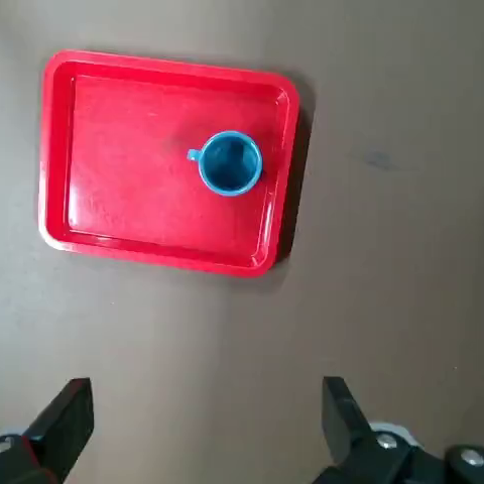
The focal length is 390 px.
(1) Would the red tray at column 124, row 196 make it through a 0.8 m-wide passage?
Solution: yes
